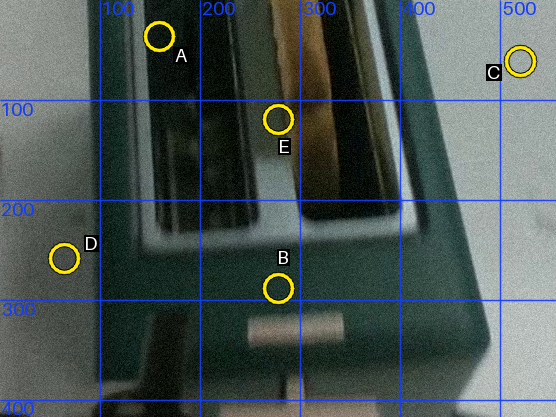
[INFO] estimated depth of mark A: 43.7 cm
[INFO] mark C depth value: 57.2 cm
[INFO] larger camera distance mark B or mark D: mark D
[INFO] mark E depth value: 35.5 cm
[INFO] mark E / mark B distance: 6.6 cm
